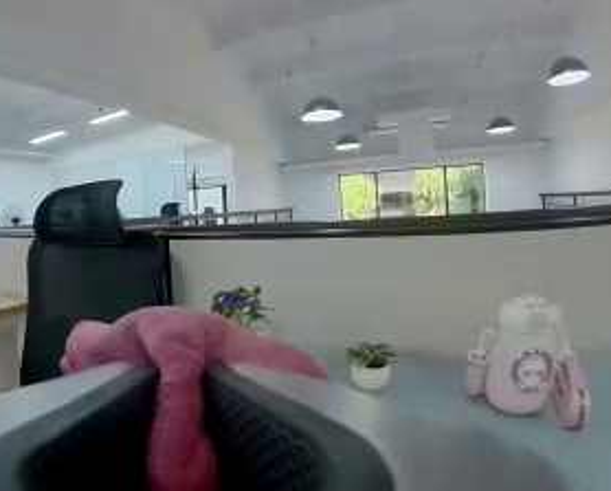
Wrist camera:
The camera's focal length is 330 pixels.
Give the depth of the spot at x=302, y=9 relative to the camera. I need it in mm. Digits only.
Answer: 3539
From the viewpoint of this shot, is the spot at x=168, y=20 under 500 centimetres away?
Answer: Yes.
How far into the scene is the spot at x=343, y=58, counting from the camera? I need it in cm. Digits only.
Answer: 448.1
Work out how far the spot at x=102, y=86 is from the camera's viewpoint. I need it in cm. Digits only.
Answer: 237.6
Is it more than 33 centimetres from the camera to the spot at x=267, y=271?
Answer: Yes.
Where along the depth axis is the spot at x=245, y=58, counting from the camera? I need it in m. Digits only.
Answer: 4.356
